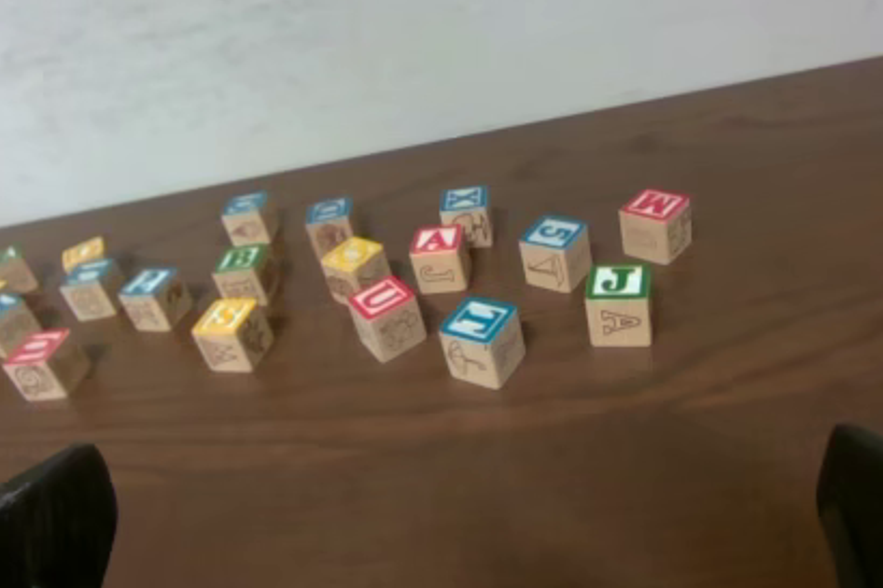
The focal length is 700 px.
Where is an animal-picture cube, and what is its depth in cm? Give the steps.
Position in the image: (554, 246)
Edge pixels: (554, 216), (554, 289)
Size in pixels = 289 - 216 = 73 px
Actual size ≈ 4.2 cm
Depth = focal length × actual size / size in pixels = 700 × 4.2 / 73 = 40.3 cm
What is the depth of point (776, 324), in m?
0.342
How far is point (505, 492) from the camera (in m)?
0.294
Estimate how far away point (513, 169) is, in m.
0.545
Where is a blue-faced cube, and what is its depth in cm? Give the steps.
Position in the image: (158, 300)
Edge pixels: (142, 272), (170, 328)
Size in pixels = √((170 - 142)² + (328 - 272)²) = 63 px
Actual size ≈ 4.2 cm
Depth = focal length × actual size / size in pixels = 700 × 4.2 / 63 = 46.7 cm
